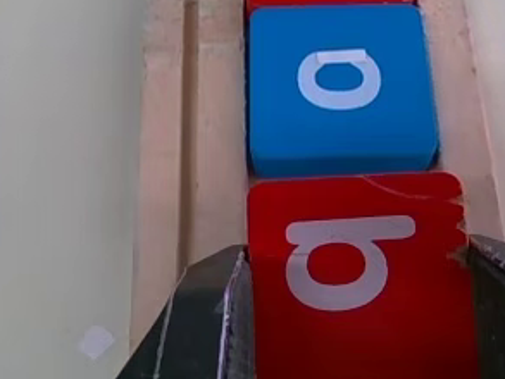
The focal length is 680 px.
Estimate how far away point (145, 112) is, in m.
0.119
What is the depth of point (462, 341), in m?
0.090
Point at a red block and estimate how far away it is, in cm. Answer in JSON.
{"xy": [364, 302], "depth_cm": 9.2}
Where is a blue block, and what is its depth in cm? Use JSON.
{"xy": [342, 104], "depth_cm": 11.5}
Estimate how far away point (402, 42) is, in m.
0.120
